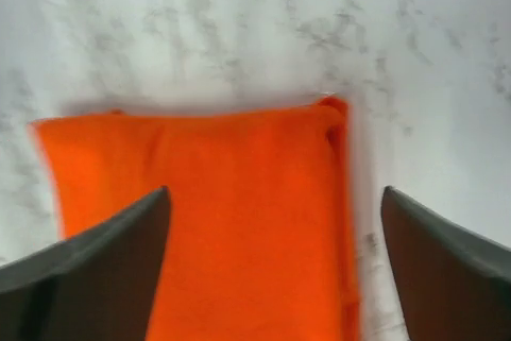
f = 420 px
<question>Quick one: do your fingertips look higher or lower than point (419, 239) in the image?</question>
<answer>higher</answer>
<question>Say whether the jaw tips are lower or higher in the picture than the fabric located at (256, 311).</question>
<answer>higher</answer>
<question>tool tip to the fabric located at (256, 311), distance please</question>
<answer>9.6 cm</answer>
